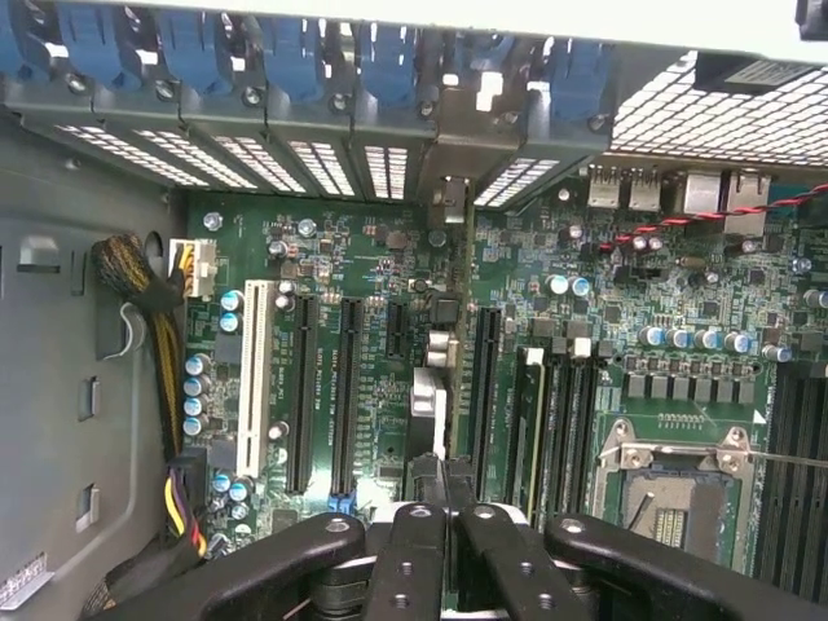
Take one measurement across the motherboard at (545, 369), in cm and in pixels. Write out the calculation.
Physical size ≈ 27.1 cm
Edge pixels: (190, 357), (777, 377)
Size in pixels = √((777 − 190)² + (377 − 357)²) = 587 px
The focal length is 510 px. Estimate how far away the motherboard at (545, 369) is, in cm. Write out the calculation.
Depth = focal length × physical size / size in pixels = 510 × 27.1 / 587 = 23.5 cm
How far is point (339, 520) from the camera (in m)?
0.10
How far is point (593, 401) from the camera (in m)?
0.23
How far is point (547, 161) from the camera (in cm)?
13.7
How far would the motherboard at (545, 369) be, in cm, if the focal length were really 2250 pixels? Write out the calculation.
Depth = focal length × physical size / size in pixels = 2250 × 27.1 / 587 = 103.9 cm
